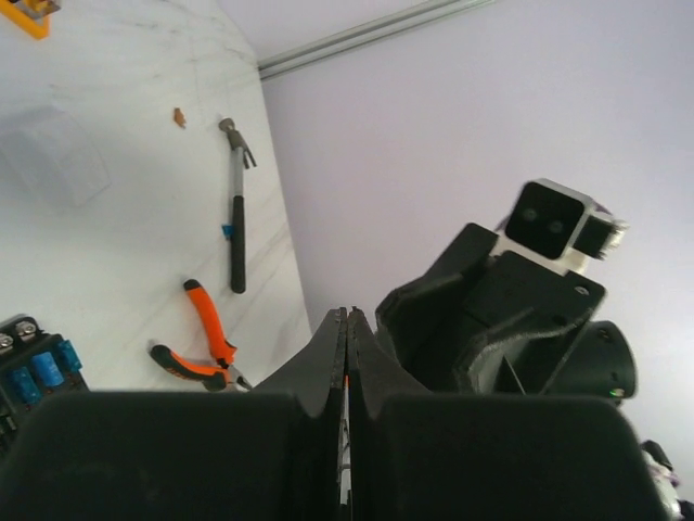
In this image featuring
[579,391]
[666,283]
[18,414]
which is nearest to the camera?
[18,414]

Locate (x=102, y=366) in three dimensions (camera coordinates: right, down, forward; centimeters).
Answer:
(-17.4, 7.4, 29.9)

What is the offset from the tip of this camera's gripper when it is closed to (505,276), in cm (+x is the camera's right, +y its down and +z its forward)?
(9.8, -1.0, 9.4)

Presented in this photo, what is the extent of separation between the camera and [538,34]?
2.473 feet

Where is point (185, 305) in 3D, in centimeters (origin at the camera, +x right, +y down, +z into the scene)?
(-15.7, 4.2, 41.2)

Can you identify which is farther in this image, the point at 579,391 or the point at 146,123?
the point at 146,123

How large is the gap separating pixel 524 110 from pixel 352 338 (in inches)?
30.29

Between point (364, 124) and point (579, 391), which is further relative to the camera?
point (364, 124)

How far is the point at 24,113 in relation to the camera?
284 mm

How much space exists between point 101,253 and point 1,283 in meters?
0.083

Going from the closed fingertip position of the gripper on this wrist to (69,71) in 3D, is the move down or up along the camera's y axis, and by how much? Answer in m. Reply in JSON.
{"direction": "up", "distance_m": 0.170}

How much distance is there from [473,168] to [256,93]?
0.416 m

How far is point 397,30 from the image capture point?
0.796m

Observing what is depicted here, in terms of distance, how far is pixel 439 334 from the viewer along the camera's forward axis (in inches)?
9.15

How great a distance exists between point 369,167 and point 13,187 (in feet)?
1.960

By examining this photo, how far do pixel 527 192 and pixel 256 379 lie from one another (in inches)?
15.31

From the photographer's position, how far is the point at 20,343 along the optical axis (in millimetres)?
238

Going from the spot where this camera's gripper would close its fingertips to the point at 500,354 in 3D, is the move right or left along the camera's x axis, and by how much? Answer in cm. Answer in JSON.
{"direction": "right", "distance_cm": 7.3}

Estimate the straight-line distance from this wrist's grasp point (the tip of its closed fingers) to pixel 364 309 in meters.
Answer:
0.629

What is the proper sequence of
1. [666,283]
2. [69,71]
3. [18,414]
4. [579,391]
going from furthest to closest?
[666,283], [69,71], [579,391], [18,414]

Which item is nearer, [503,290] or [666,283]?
[503,290]

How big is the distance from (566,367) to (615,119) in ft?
2.078

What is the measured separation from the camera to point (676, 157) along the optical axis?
704mm

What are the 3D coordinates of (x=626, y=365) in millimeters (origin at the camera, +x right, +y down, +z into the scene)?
(185, 68, 279)

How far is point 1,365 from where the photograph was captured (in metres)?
0.216

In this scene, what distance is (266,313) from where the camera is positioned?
593 mm

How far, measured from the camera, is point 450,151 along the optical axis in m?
0.768
